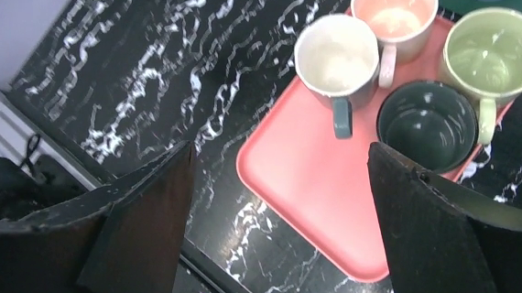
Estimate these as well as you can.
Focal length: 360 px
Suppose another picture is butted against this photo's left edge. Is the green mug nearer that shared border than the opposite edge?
no
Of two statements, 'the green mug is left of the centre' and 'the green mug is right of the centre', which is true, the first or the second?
the second
